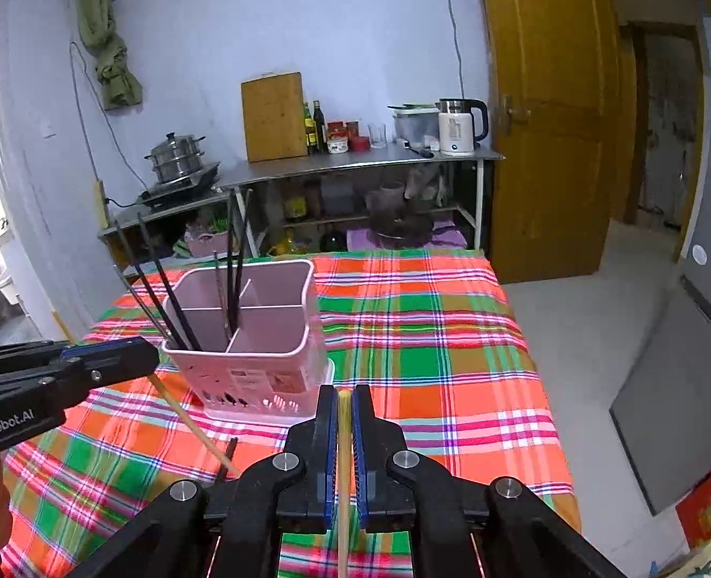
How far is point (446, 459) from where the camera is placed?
26.6 cm

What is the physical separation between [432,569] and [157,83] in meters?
2.037

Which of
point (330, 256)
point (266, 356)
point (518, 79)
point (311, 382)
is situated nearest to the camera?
point (266, 356)

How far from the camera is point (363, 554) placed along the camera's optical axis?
203 millimetres

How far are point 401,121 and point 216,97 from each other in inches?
37.89

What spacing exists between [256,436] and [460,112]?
1.308m

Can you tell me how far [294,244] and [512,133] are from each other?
4.087ft

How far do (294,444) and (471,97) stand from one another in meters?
1.875

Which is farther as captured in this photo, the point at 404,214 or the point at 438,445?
the point at 404,214

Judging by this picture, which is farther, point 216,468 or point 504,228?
point 504,228

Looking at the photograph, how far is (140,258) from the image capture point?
144.2 centimetres

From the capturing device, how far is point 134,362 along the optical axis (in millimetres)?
136

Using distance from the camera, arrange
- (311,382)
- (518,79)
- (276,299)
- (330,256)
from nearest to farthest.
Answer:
(311,382) < (276,299) < (330,256) < (518,79)

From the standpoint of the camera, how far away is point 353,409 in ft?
0.342

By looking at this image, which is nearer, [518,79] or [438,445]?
[438,445]

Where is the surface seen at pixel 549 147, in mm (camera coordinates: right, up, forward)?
(931, 691, 1279)

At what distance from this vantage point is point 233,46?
1268 mm

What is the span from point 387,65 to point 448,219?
859 millimetres

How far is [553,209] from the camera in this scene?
4.785ft

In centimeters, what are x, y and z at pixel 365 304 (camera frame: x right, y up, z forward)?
(1.5, -2.2, 47.4)

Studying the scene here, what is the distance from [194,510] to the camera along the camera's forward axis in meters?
0.055

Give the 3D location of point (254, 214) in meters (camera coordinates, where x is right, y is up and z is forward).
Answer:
(-0.465, 0.351, 1.464)

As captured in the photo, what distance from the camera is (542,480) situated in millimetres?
224
